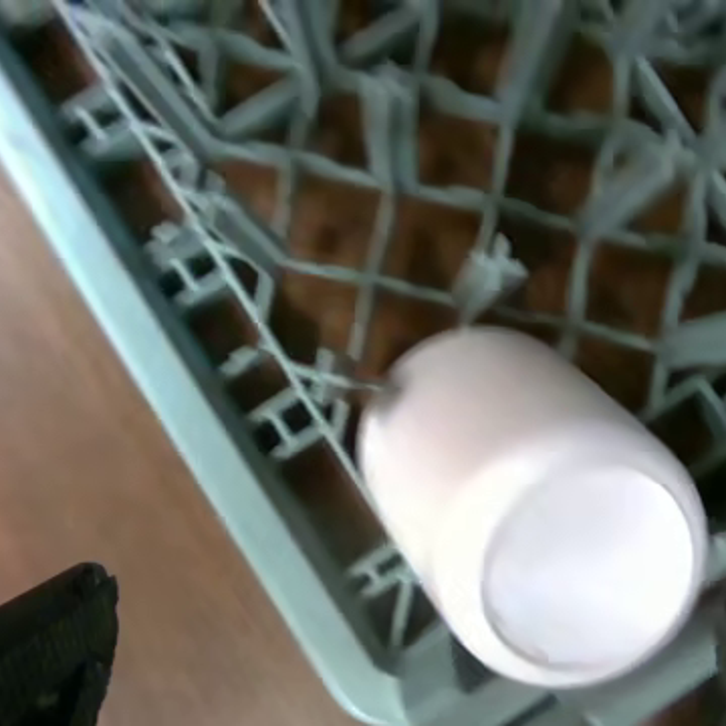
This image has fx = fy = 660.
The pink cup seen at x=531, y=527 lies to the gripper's right.
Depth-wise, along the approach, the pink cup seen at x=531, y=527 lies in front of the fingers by 0.035m.
